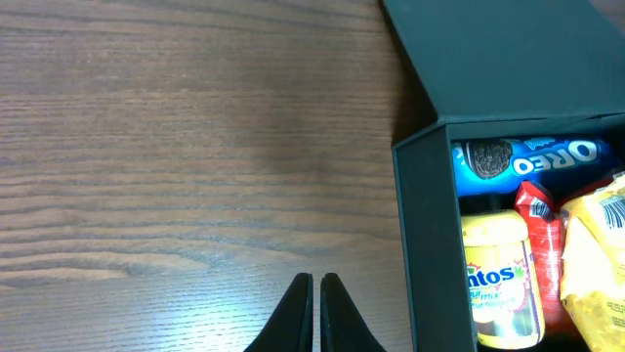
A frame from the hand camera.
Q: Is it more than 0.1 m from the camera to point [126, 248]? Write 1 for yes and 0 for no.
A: 1
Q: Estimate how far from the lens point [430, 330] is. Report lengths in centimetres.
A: about 24 cm
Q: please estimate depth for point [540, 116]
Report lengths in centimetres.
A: about 21 cm
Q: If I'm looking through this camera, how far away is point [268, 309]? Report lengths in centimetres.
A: about 25 cm
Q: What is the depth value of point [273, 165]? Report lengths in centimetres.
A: about 26 cm
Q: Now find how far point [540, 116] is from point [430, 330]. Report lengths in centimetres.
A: about 17 cm
